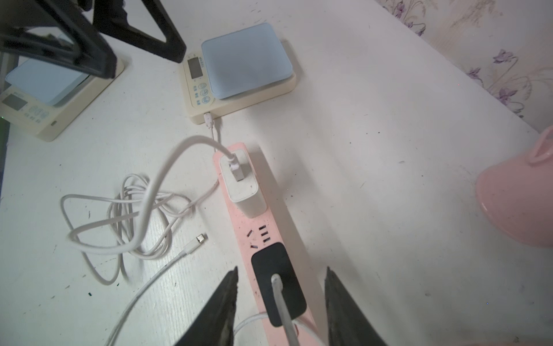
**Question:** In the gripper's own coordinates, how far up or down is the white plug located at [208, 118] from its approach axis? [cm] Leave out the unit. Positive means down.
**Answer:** -2.6

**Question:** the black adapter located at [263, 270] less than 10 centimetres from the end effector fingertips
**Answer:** yep

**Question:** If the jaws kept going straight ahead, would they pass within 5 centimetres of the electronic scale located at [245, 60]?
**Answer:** nope

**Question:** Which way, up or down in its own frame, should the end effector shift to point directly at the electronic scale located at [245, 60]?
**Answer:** up

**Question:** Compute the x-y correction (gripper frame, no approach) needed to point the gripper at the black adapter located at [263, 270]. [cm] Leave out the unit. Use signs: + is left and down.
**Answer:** +1.2, +3.7

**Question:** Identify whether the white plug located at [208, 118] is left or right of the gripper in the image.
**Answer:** left

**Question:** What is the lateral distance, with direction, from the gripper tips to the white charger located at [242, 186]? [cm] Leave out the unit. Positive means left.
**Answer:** +3.2

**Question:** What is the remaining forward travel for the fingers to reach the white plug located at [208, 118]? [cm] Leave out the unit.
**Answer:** 22.1

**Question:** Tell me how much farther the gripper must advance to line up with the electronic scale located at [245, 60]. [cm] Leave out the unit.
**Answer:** 28.0

